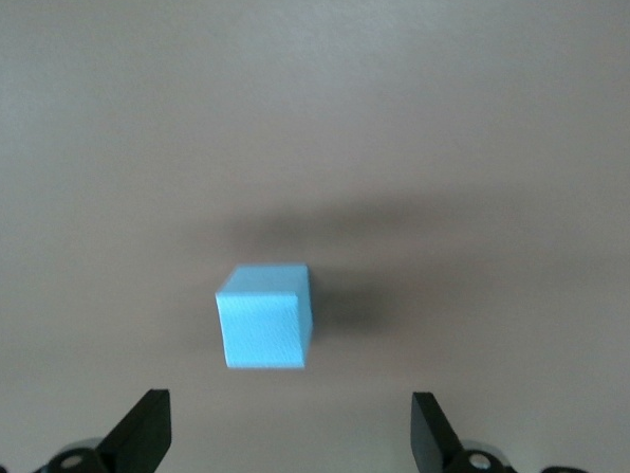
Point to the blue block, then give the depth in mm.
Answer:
(264, 316), 253 mm

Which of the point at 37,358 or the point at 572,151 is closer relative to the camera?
the point at 572,151

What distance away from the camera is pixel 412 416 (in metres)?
0.145

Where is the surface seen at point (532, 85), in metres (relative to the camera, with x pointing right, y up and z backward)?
(0.147, 0.102, -0.276)

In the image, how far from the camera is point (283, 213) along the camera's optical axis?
31.8 centimetres

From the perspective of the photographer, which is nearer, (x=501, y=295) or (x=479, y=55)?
(x=479, y=55)

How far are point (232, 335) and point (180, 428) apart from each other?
19.9 centimetres

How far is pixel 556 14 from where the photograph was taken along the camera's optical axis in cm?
26.2

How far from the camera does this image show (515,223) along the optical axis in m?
0.306

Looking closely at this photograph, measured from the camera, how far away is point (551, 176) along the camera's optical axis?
29.3cm

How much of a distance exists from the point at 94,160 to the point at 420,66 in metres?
0.251

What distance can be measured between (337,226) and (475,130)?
0.120 meters

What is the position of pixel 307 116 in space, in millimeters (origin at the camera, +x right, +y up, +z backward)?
(-6, 85, -294)

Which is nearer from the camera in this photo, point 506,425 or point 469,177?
point 469,177

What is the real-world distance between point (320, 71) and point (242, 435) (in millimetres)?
334

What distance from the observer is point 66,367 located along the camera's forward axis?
0.382 m

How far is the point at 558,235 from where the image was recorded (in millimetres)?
306

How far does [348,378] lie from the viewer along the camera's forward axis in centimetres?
36.2
